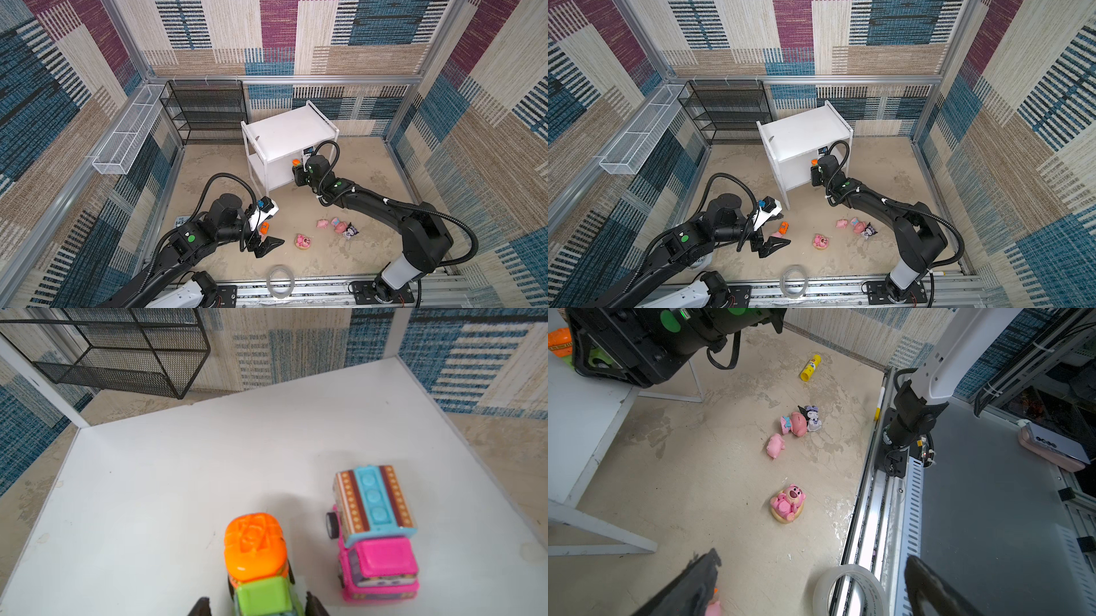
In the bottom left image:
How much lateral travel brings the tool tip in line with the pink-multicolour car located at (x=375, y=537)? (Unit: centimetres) Just about 4.7 centimetres right.
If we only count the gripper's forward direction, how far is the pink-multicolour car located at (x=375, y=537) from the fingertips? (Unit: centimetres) That'd be 0.6 centimetres.
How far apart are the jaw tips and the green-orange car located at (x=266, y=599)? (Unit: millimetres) 23 millimetres.
